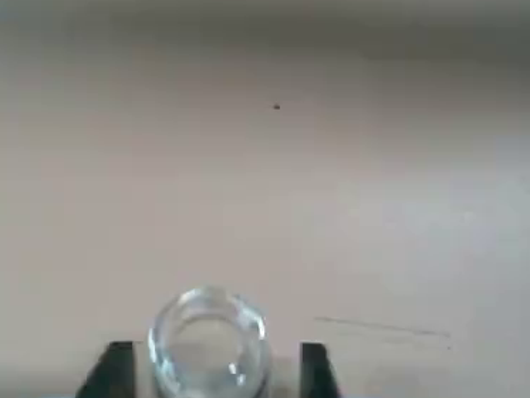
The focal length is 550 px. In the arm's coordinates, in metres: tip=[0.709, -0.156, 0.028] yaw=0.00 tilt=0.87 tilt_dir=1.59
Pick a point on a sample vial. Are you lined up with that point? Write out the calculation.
Sample vial: at (213, 388)
Spot straight below the gripper: (219, 367)
Gap right in the image ~ 0.001 m
Gap up in the image ~ -0.017 m
Image right, in the arm's axes = (cos(yaw), sin(yaw)) = (cos(0.00), sin(0.00)) = (1.000, 0.000)
Image up, in the arm's axes = (-sin(yaw), cos(yaw)) = (0.000, 1.000)
Move = gap right * image right + gap up * image up = 0.001 * (1.000, 0.000) + (-0.017) * (0.000, 1.000) = (0.001, -0.017) m
New position = tip + move = (0.709, -0.156) + (0.001, -0.017) = (0.710, -0.173) m
Length of the move = sqrt(0.001**2 + (-0.017)**2) = 0.017 m
Lined up (within 0.02 m)? 0.017 < 0.02, so yes
